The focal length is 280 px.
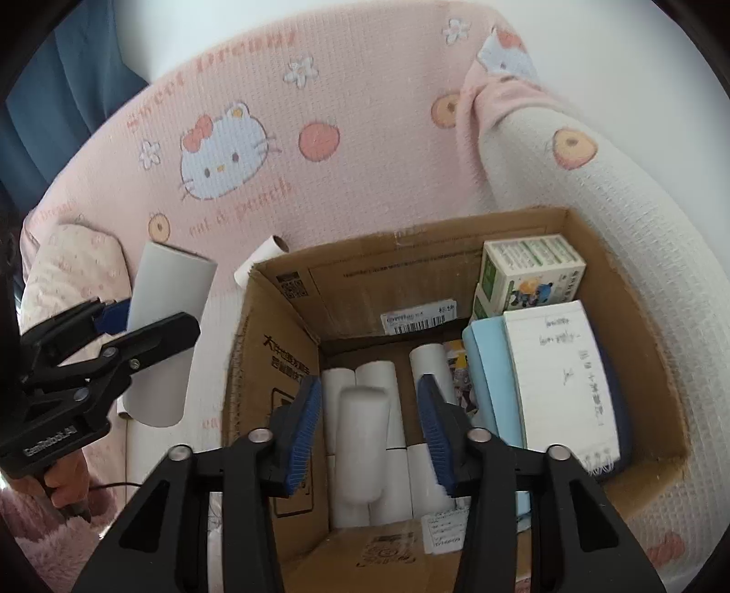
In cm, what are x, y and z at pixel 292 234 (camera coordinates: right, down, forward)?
(-13.1, -12.6, 48.3)

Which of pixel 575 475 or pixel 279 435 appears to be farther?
pixel 279 435

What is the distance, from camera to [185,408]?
374mm

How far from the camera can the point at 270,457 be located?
7.4cm

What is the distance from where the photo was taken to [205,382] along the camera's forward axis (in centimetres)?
38.2

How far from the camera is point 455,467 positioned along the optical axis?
67 mm

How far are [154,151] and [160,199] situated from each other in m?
0.097

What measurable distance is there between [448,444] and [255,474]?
57 mm

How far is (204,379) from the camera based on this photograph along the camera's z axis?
38.5cm

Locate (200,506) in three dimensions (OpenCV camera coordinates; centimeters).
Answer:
(-5.0, 6.2, 5.8)

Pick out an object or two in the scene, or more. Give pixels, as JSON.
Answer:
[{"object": "white notepad", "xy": [561, 374]}, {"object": "blurred white roll", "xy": [363, 447]}, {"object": "box", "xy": [274, 365]}, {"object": "light blue pack", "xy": [493, 383]}]

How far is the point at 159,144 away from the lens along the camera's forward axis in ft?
1.155

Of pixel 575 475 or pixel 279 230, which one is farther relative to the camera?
pixel 279 230

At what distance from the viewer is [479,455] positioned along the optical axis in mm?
69

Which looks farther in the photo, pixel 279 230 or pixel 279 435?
pixel 279 230

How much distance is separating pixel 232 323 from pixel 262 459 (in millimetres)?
383

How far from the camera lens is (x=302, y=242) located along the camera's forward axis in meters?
0.489
